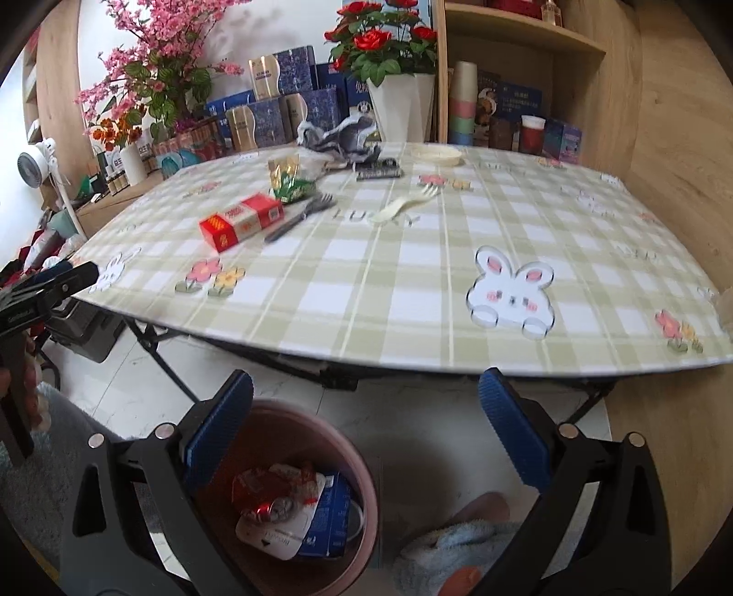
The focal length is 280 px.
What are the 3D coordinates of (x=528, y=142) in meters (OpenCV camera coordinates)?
(0.410, -0.384, 0.554)

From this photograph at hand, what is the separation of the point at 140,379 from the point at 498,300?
1.05 m

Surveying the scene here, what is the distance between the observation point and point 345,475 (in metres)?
0.38

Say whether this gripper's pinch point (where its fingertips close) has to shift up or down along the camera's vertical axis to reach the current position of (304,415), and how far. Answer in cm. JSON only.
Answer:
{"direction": "down", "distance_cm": 10.2}

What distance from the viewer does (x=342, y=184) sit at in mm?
375

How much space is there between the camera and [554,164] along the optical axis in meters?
0.48

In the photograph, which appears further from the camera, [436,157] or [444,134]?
[444,134]

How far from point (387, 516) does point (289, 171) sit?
0.65 metres

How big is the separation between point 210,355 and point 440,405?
692 millimetres

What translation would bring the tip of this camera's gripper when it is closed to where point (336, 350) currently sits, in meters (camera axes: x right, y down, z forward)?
(-0.020, -0.002, 0.043)

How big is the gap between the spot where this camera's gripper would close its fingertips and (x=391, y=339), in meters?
0.05

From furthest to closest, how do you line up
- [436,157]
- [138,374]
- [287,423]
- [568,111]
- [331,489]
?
[138,374], [568,111], [436,157], [331,489], [287,423]

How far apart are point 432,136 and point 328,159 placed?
1.309 ft

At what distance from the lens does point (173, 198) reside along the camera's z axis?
454 mm

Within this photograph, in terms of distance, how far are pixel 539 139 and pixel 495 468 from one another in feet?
2.61

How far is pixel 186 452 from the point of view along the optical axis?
57 millimetres

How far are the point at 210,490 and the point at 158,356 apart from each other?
305 mm

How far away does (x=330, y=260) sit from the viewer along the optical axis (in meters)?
0.24

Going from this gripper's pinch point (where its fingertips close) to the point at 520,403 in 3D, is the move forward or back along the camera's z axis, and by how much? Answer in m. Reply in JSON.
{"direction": "back", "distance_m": 0.052}

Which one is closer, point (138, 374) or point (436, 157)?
point (436, 157)

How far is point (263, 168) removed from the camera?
49.8 centimetres

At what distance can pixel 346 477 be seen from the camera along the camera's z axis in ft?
1.24

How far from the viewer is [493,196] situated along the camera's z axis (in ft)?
1.09

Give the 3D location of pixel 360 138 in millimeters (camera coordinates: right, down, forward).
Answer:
(-10, -244, 396)

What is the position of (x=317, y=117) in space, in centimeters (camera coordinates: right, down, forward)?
(-15.8, -56.6, 77.1)

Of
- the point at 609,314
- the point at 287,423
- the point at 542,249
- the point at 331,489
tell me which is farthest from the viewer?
the point at 331,489

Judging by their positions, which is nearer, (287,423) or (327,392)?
(287,423)
